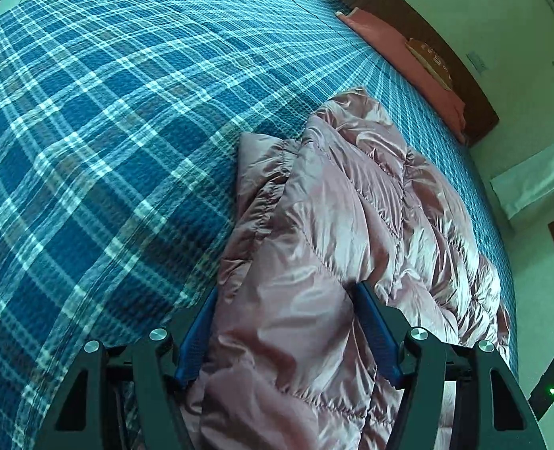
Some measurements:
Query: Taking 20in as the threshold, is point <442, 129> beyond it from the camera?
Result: Yes.
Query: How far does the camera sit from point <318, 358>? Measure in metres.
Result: Approximately 0.080m.
